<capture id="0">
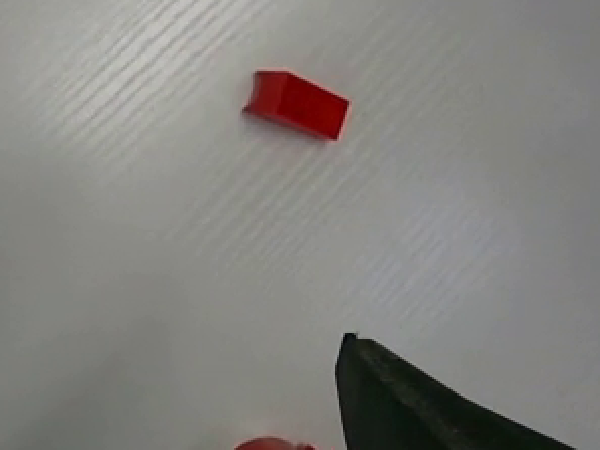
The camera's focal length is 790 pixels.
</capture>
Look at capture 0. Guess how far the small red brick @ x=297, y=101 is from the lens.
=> 28.6 centimeters
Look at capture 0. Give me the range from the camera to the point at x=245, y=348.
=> 30.2 centimeters
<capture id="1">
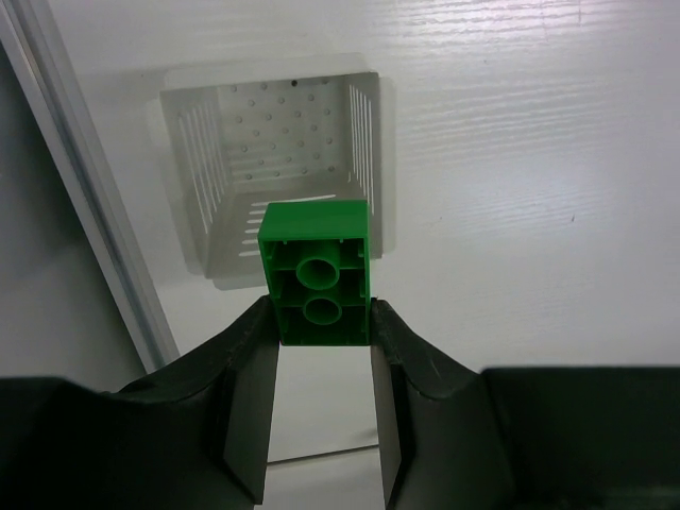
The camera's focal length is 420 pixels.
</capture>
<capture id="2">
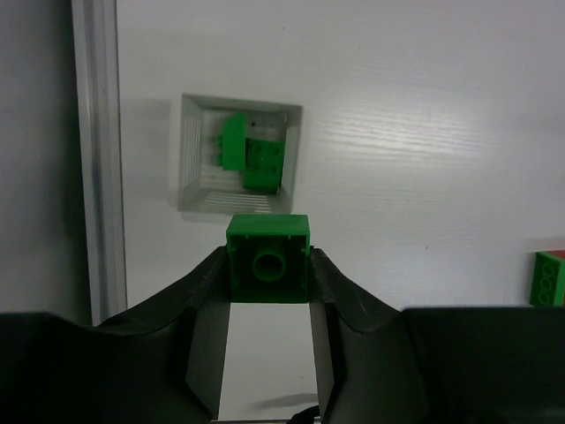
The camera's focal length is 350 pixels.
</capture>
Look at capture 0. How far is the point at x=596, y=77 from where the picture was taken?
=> 34.1 centimeters
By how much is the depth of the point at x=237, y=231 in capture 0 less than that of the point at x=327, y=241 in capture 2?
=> 5.0 centimeters
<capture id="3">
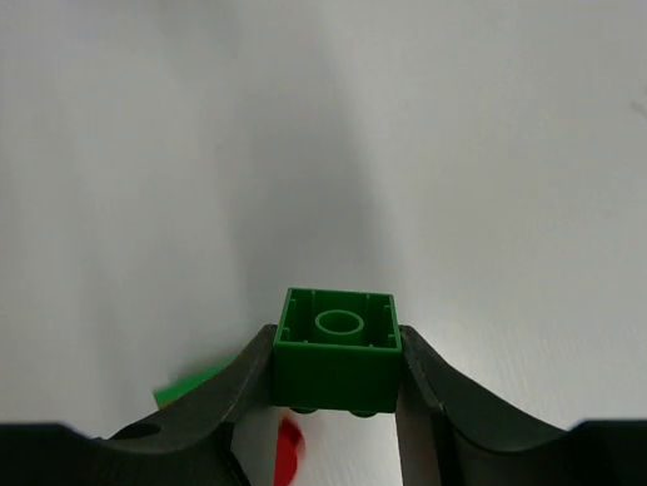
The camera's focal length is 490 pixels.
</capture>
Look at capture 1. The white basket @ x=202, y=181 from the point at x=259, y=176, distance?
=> 7.7 centimeters
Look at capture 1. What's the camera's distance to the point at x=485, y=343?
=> 34.7 centimeters
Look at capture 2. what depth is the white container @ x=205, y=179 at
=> 31.8 centimeters
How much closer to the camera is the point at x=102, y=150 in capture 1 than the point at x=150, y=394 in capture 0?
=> 4.6 centimeters
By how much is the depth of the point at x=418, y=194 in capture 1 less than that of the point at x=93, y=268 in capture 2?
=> 5.9 centimeters
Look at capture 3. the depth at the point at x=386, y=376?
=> 11.8 centimeters
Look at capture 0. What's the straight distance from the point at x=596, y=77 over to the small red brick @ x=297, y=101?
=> 13.2 centimeters
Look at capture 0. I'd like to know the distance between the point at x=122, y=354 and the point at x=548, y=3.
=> 21.5 centimeters
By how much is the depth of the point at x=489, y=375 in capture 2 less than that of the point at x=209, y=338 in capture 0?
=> 26.7 centimeters
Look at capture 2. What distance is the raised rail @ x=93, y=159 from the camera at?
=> 31.8 centimeters
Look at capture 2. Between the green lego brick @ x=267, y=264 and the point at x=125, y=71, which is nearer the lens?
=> the green lego brick @ x=267, y=264
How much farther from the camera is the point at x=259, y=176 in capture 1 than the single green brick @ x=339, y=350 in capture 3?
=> 14.0 centimeters
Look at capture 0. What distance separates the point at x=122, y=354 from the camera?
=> 28.7 centimeters
